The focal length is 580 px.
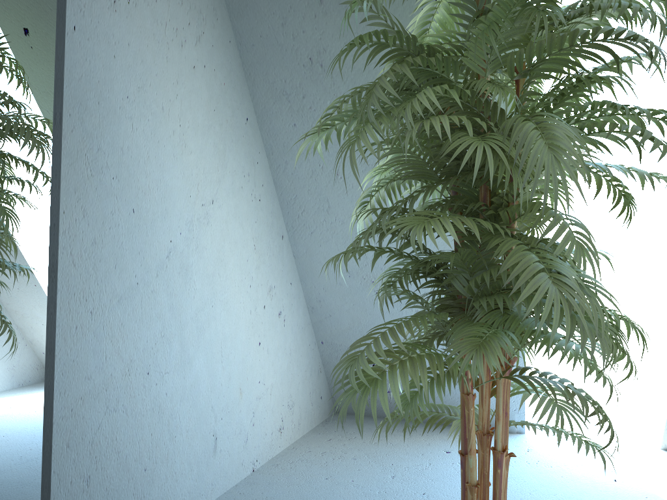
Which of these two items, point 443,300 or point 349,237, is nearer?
point 443,300

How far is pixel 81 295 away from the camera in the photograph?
1568 millimetres

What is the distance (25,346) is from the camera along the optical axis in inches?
55.8

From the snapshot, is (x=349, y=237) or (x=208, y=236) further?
(x=349, y=237)

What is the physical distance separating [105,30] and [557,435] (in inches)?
67.9

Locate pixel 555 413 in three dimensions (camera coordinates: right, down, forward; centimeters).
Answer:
(133, 98, 345)

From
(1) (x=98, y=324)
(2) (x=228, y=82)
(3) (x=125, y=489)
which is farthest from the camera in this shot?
(2) (x=228, y=82)

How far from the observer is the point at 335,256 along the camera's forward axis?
5.28 feet

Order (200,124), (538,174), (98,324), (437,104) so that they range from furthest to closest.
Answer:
1. (200,124)
2. (98,324)
3. (437,104)
4. (538,174)

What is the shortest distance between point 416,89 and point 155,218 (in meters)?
0.91

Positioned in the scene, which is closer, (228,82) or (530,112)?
(530,112)

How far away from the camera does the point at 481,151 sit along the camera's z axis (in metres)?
1.13

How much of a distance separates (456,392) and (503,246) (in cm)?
217

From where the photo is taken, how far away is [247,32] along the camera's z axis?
2305 millimetres

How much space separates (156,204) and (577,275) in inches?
51.5

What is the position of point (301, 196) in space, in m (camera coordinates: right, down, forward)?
(-0.15, -0.25, 2.70)

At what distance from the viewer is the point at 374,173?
1.81 metres

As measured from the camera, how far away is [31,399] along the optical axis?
1439 mm

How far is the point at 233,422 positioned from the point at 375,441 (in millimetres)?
953

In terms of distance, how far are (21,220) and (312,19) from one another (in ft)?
4.34

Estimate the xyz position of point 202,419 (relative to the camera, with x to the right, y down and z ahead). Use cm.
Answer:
(-49, 63, 215)

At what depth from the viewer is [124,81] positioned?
1.72 m

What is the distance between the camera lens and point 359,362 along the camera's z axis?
45.9 inches
